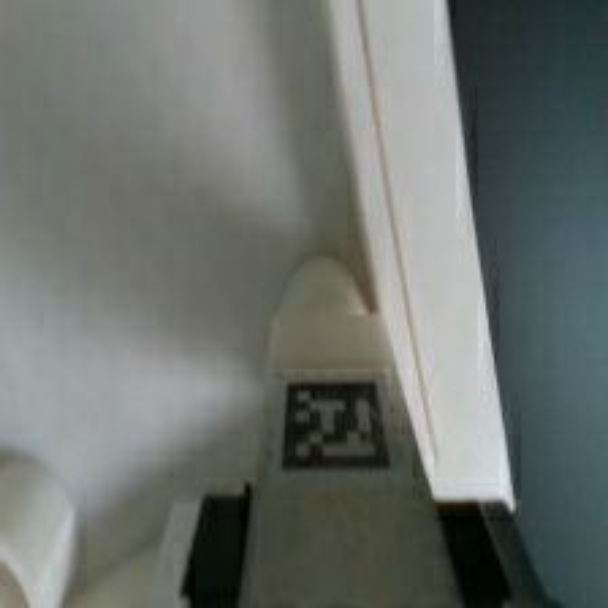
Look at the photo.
Point (164, 118) has a depth from the camera of 14 centimetres.
In camera coordinates, point (194, 164) has a depth of 14 centimetres.
The real-world distance between point (153, 302) and point (194, 164) is approximately 3 centimetres.
The camera is separated from point (204, 432) by 15 centimetres.
The range from the camera to point (156, 413) is 15 centimetres.
The distance from the camera to point (525, 432) is 16 centimetres.
The actual distance between point (204, 432) and point (525, 432) is close to 12 centimetres.
From the viewpoint of this photo, point (153, 302) is 15 centimetres away.
